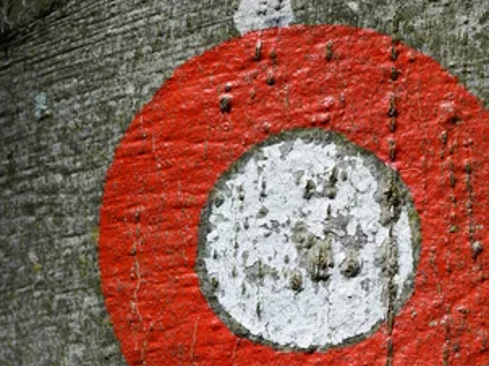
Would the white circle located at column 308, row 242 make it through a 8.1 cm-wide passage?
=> yes
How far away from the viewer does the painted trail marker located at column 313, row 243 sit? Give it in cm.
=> Depth: 40 cm.
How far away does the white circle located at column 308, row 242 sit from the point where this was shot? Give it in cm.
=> It's about 40 cm away.
